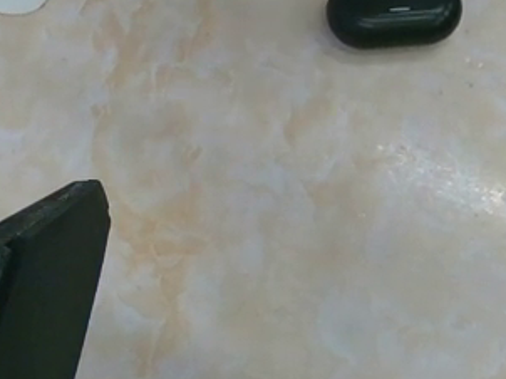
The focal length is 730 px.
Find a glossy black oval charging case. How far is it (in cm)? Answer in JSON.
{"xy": [392, 10], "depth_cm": 35.2}
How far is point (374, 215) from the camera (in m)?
0.332
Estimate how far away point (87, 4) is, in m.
0.375
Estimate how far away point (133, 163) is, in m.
0.340
